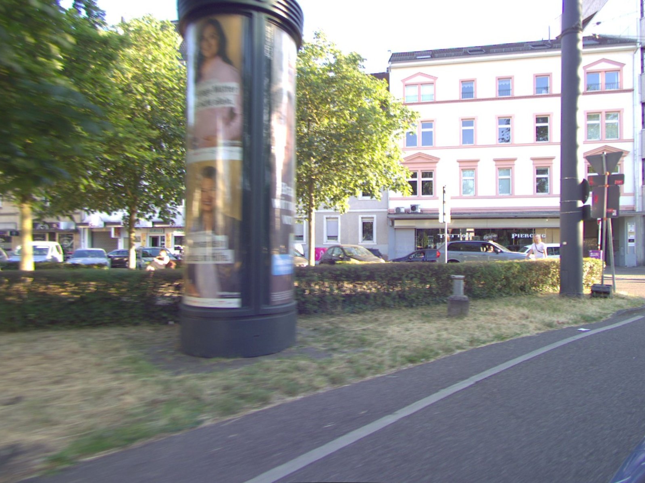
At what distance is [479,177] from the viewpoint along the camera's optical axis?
3016cm

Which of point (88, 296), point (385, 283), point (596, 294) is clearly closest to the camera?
point (88, 296)

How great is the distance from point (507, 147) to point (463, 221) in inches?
249

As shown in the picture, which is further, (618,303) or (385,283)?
(618,303)

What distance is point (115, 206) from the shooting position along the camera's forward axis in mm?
15743

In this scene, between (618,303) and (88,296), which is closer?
(88,296)

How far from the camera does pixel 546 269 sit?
10598 mm

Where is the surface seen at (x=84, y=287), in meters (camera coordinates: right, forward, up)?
(-3.64, 6.27, -0.68)

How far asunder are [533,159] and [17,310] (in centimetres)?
3162

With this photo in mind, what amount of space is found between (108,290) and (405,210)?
26.7 metres

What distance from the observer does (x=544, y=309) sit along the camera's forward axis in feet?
24.8

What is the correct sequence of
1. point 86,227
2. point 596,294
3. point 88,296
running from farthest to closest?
point 86,227 > point 596,294 > point 88,296

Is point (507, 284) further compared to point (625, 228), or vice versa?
point (625, 228)

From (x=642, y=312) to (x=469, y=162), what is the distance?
78.7ft

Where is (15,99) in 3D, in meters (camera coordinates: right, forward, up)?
(-3.19, 4.27, 1.42)

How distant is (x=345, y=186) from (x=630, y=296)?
908cm

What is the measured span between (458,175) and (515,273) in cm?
2218

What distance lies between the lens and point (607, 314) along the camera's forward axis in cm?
773

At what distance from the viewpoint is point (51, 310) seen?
6.06m

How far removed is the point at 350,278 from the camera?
782 centimetres

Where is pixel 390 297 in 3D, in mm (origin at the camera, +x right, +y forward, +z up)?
(1341, 7846, -1067)

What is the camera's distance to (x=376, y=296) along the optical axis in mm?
7914

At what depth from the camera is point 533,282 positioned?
10.6 meters
